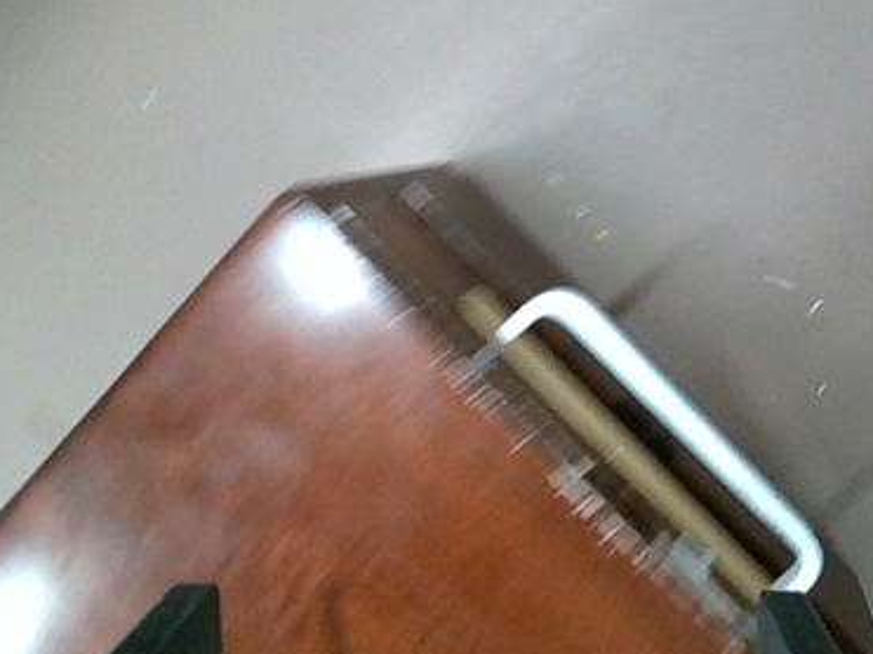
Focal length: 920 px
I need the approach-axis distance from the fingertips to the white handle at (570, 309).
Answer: Roughly 206 millimeters ahead of the tips.
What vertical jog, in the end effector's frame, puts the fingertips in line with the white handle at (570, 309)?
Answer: You'd move 27 millimeters up.
